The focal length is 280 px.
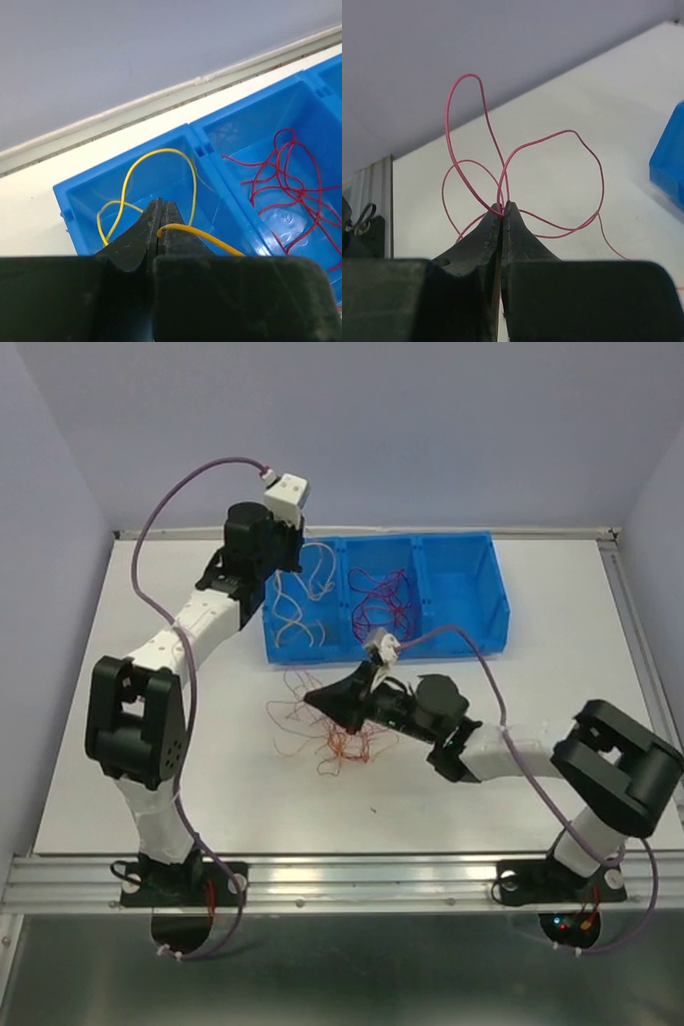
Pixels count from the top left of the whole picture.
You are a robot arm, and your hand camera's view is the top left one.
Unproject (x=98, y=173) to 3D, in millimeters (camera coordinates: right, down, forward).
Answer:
(-71, 2, 276)

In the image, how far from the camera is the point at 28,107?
379 mm

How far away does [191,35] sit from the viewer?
1.285 feet

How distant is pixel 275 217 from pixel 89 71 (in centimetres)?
31.1

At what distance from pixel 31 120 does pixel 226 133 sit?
277 mm

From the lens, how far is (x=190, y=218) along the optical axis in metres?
0.325

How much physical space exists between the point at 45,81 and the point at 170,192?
8.44 inches

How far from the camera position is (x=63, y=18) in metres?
0.297

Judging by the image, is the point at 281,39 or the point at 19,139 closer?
the point at 19,139

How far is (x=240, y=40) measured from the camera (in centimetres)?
44.2

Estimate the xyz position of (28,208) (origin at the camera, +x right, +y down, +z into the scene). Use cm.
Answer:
(-19.5, 5.1, 38.2)

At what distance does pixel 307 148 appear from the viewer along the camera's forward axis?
35.5 cm

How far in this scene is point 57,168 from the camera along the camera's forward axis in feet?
1.330

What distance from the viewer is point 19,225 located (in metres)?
0.372

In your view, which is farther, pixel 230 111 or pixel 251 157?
pixel 251 157

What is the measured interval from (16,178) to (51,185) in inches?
2.10

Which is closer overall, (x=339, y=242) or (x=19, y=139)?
(x=339, y=242)
